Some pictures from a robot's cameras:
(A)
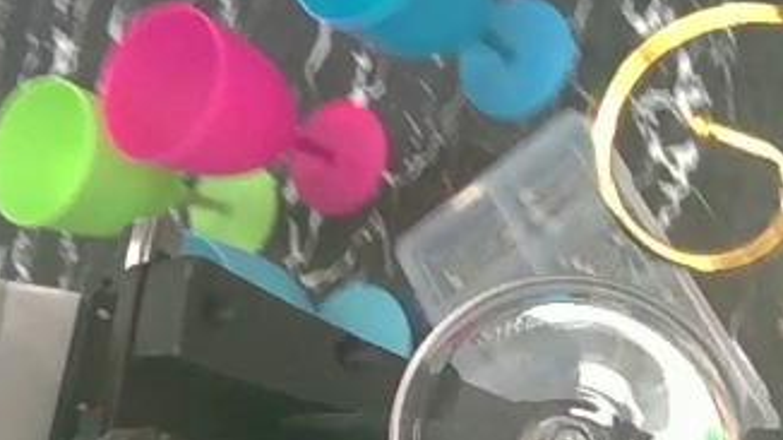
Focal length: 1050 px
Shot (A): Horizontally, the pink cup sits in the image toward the left.
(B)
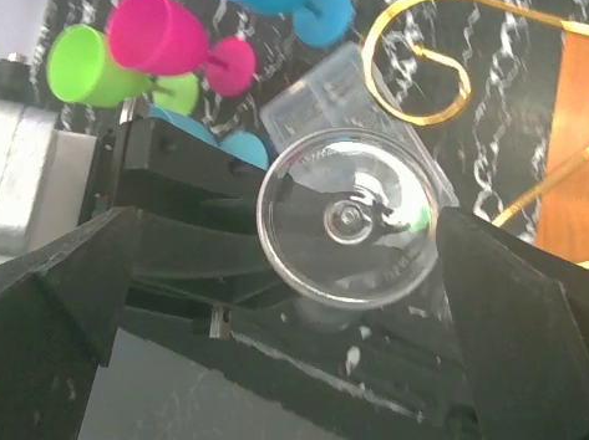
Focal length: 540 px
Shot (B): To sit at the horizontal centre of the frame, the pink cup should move right.
